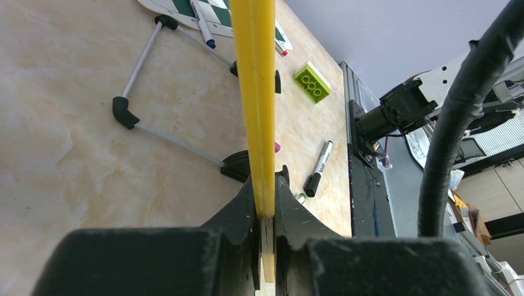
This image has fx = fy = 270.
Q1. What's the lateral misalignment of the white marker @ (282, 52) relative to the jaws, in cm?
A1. right by 2.9 centimeters

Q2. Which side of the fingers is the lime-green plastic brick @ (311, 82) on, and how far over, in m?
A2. right by 0.079 meters

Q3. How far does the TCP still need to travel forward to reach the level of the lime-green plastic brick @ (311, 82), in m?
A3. 0.312 meters

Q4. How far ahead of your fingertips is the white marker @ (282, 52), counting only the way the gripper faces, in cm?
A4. 36.3 centimeters

